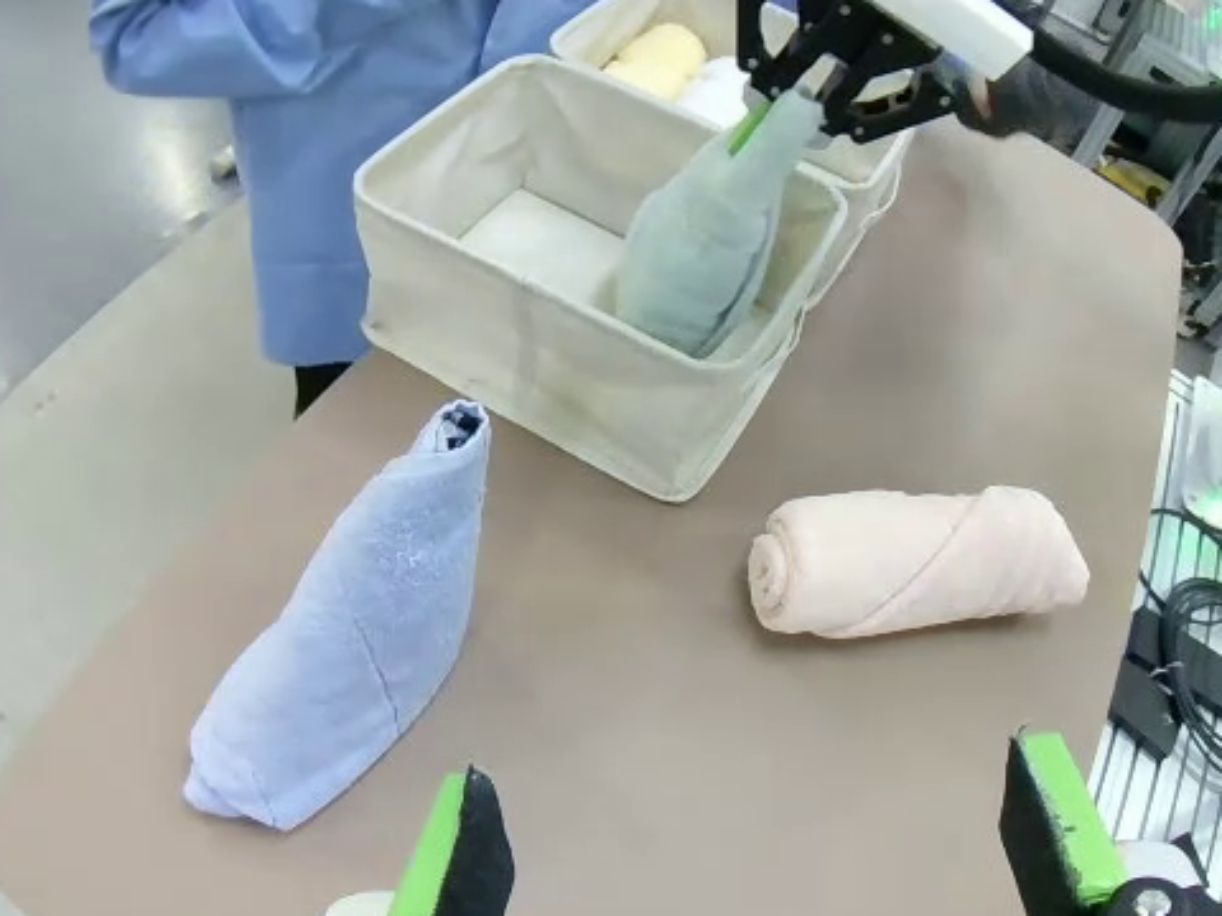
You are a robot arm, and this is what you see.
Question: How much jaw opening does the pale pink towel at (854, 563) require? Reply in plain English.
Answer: For the pale pink towel at (854, 563), the width is 8.4 centimetres.

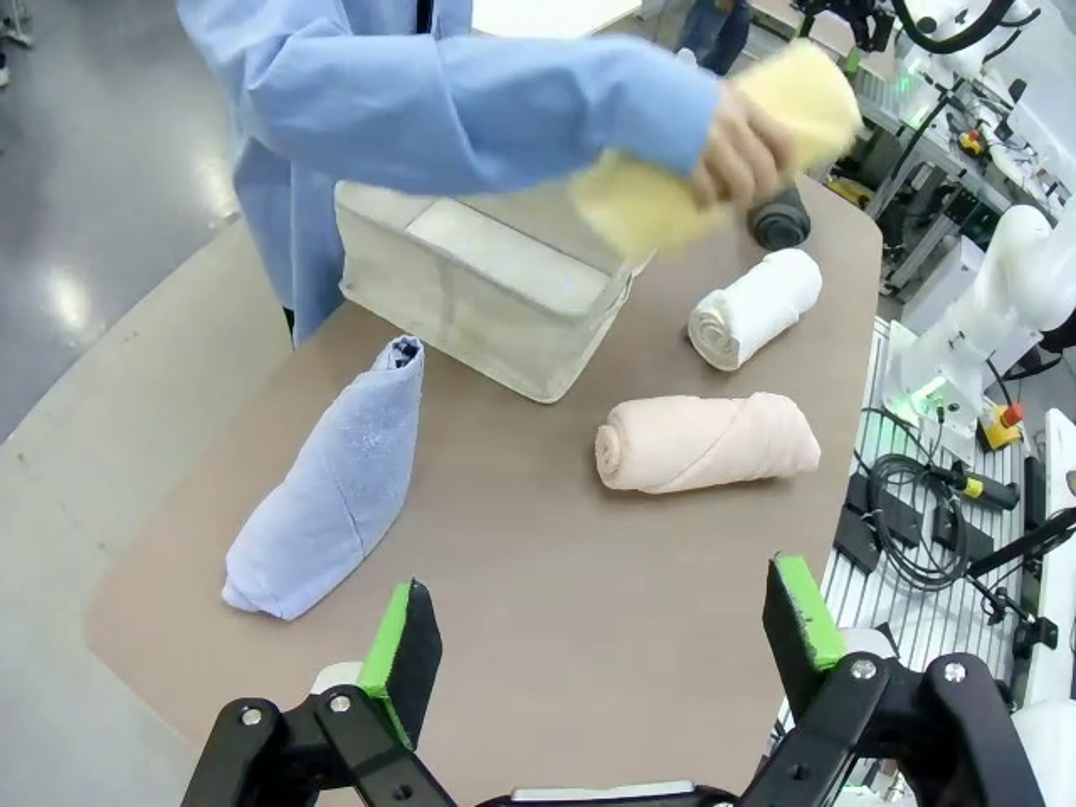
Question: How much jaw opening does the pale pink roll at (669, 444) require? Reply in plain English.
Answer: For the pale pink roll at (669, 444), the width is 8.3 centimetres.

